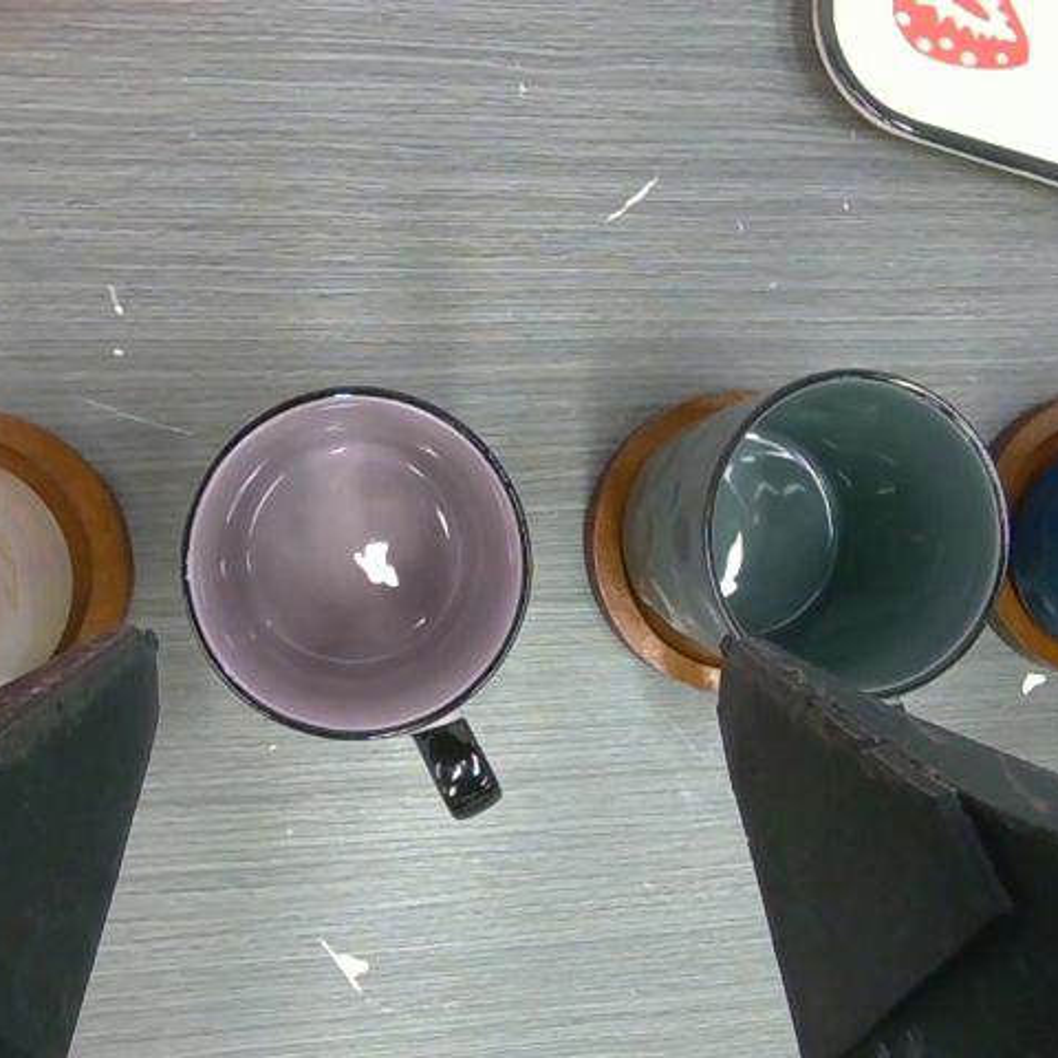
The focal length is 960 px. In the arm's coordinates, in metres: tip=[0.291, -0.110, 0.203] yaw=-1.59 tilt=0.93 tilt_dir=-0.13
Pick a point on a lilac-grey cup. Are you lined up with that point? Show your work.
Lilac-grey cup: at (358, 538)
Where the gripper would land if lowered straight down: (369, 611)
Gap right in the picture: about -0.003 m
Gap up in the picture: about 0.025 m
Picture right, in the arm's axes = (cos(yaw), sin(yaw)) = (cos(-1.59), sin(-1.59)) = (-0.019, -1.000)
Picture up, in the arm's axes = (-sin(yaw), cos(yaw)) = (1.000, -0.019)
Move = gap right * picture right + gap up * picture up = -0.003 * (-0.019, -1.000) + 0.025 * (1.000, -0.019) = (0.025, 0.003) m
Goal = tip + move = (0.291, -0.110) + (0.025, 0.003) = (0.316, -0.107) m
Distance to move = sqrt(0.025^2 + 0.003^2) = 0.025 m
Lined up (within 0.02 m)? 0.025 >= 0.02, so no
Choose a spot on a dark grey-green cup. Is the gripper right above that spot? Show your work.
Dark grey-green cup: at (818, 523)
Where the gripper would land if lowered straight down: (369, 611)
Gap right in the picture: about 0.163 m
Gap up in the picture: about 0.032 m
Picture right, in the arm's axes = (cos(yaw), sin(yaw)) = (cos(-1.59), sin(-1.59)) = (-0.019, -1.000)
Picture up, in the arm's axes = (-sin(yaw), cos(yaw)) = (1.000, -0.019)
Move = gap right * picture right + gap up * picture up = 0.163 * (-0.019, -1.000) + 0.032 * (1.000, -0.019) = (0.029, -0.164) m
Goal = tip + move = (0.291, -0.110) + (0.029, -0.164) = (0.320, -0.274) m
Distance to move = sqrt(0.029^2 + (-0.164)^2) = 0.167 m
Lined up (within 0.02 m)? 0.167 >= 0.02, so no
